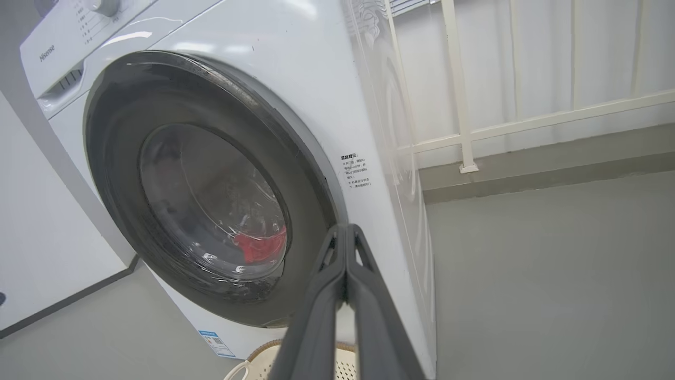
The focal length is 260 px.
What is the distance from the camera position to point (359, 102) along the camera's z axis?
28.9 centimetres

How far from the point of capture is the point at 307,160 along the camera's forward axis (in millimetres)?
292

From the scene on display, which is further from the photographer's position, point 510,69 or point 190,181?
point 510,69

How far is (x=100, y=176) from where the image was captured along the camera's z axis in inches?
16.83

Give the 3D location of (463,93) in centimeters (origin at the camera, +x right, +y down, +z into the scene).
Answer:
(50.7, -37.6, 100.2)

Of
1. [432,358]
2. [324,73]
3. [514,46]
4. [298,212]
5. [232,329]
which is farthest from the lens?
[514,46]

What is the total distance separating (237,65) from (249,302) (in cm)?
39.4

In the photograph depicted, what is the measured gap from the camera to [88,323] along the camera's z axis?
1167 millimetres

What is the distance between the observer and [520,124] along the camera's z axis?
1010mm

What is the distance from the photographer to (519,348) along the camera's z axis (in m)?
0.494

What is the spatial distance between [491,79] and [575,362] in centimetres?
96.4

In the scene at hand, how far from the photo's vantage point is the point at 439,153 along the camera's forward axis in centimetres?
118.2

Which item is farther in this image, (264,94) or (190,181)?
(190,181)

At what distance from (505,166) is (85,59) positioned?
1349 millimetres

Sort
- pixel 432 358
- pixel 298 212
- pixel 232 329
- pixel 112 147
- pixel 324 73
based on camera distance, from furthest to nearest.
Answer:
pixel 232 329 → pixel 432 358 → pixel 112 147 → pixel 298 212 → pixel 324 73

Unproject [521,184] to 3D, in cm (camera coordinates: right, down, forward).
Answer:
(76.7, -1.5, 104.1)

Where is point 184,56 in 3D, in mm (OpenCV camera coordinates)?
(-166, -147, 280)

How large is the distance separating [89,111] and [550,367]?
875 millimetres

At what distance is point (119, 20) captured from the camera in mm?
328

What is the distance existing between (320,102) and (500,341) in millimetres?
595

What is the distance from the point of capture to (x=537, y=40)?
0.911 meters

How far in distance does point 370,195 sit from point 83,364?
128.0 cm

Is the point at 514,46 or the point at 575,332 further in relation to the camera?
the point at 514,46
